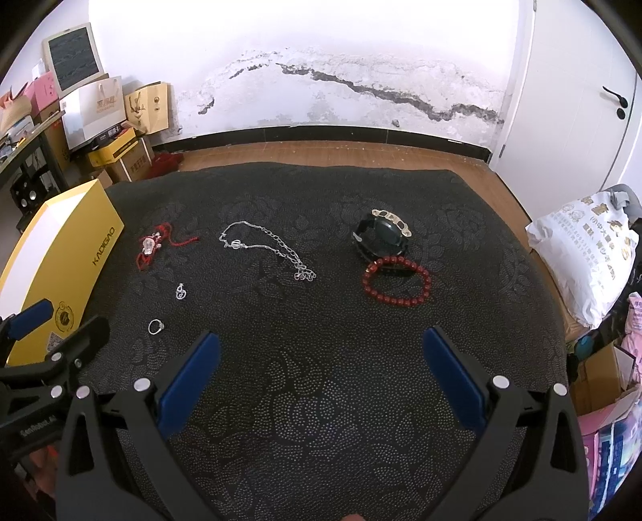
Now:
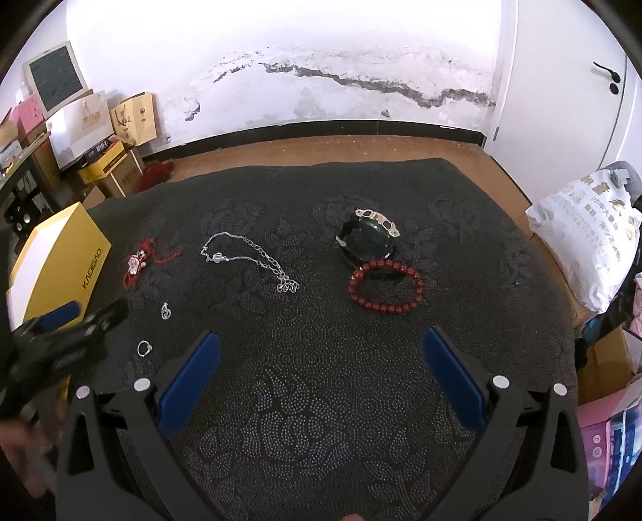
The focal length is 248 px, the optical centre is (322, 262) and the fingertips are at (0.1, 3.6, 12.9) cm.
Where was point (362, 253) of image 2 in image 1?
[376, 250]
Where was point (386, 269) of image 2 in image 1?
[398, 265]
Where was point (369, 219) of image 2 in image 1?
[384, 218]
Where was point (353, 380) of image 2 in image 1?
[364, 365]
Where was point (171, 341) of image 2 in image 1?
[186, 320]
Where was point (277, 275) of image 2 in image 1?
[294, 264]
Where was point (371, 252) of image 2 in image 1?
[385, 250]
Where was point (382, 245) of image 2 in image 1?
[394, 244]
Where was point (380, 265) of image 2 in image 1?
[393, 260]
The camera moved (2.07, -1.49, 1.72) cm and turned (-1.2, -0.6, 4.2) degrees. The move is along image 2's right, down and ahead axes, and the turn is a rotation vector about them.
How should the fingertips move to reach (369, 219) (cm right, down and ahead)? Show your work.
Same point in image 1: (384, 218)
Lens distortion: too large to triangulate
Depth ~ 25.0 cm
Right of the camera ~ 4.8 cm
Down from the camera ~ -4.5 cm
From the fingertips = (right, down, depth) - fingertips = (4.8, -4.5, 25.0) - (0.1, 3.6, 12.9) = (4.7, -8.1, 12.1) cm
Would the fingertips close on that exact spot? no
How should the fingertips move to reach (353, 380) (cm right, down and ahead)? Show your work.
Same point in image 1: (364, 365)
Lens distortion: too large to triangulate
Depth ~ 19.6 cm
Right of the camera ~ 2.7 cm
Down from the camera ~ 10.2 cm
From the fingertips = (right, down, depth) - fingertips = (2.7, 10.2, 19.6) - (0.1, 3.6, 12.9) = (2.6, 6.6, 6.7) cm
Would the fingertips close on that exact spot? no
